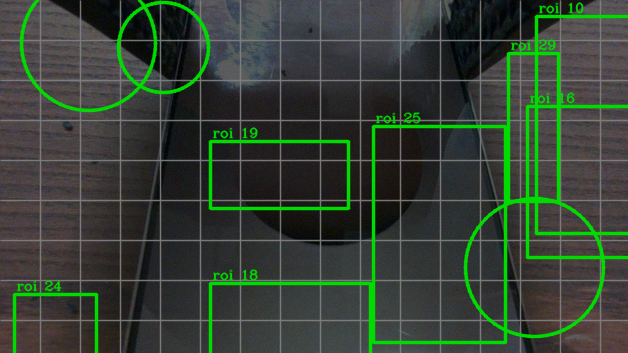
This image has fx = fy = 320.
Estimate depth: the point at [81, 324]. 6.8 centimetres
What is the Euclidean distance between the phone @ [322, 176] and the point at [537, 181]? 5.8 centimetres
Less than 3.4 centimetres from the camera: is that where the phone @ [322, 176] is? Nope
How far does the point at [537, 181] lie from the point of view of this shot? 8.3 centimetres
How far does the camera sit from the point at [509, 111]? 9.2 centimetres
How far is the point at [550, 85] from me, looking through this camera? 9.6 centimetres
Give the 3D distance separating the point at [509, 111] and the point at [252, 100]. 7.3 centimetres
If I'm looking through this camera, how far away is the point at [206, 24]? 9.2 centimetres
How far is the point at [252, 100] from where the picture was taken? 8.2 centimetres
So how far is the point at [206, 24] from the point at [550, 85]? 10.4 centimetres
